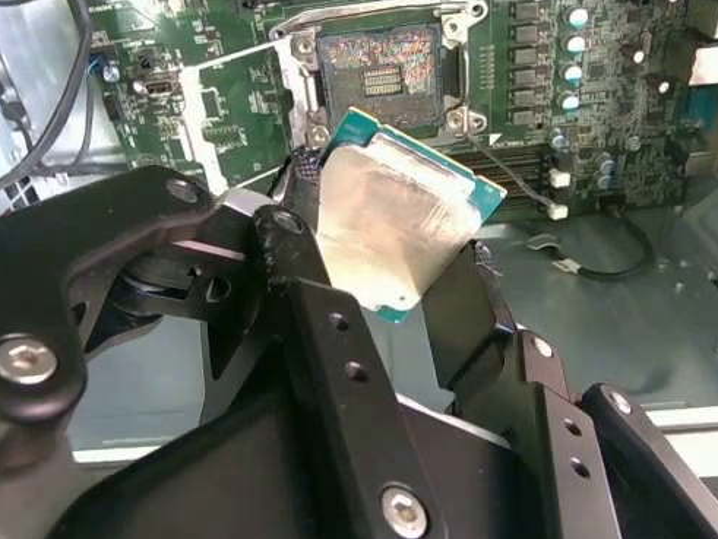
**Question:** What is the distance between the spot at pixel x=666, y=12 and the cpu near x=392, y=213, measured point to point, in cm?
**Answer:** Just about 21.2 centimetres.

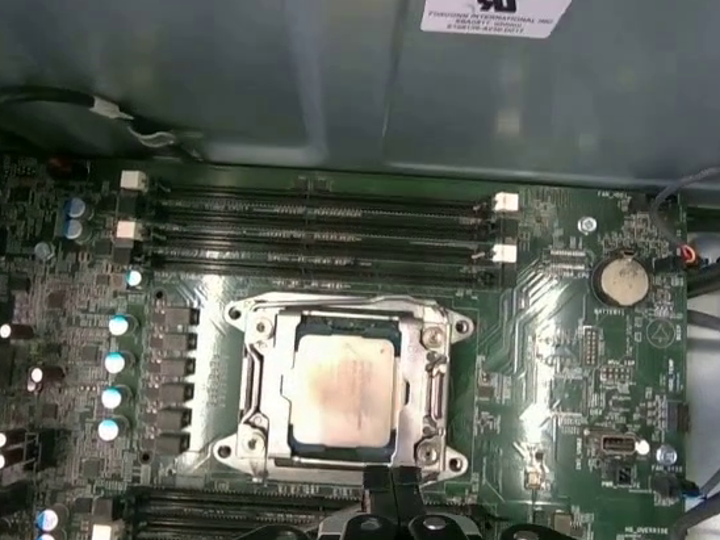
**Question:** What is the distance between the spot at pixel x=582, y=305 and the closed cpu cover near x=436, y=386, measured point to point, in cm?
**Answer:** Just about 7.2 centimetres.

